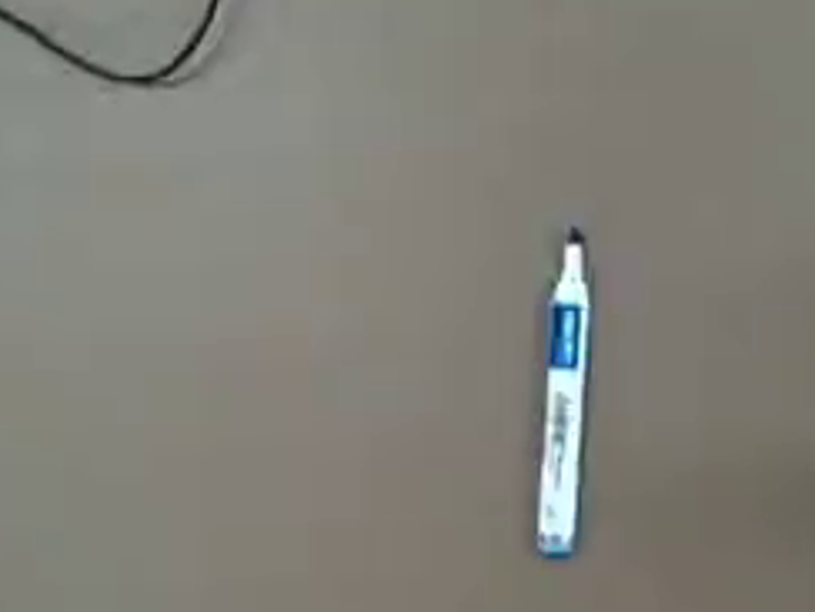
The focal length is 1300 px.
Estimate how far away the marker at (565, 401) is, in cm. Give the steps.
True span: about 13.7 cm
Opposite edges: (556, 557), (575, 233)
Apparent span = sqrt((575 - 556)^2 + (557 - 233)^2) = 325 px
Depth = focal length * true span / apparent span = 1300 * 13.7 / 325 = 54.8 cm
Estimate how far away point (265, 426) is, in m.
0.557
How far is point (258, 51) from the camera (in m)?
0.537
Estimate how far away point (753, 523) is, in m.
0.552
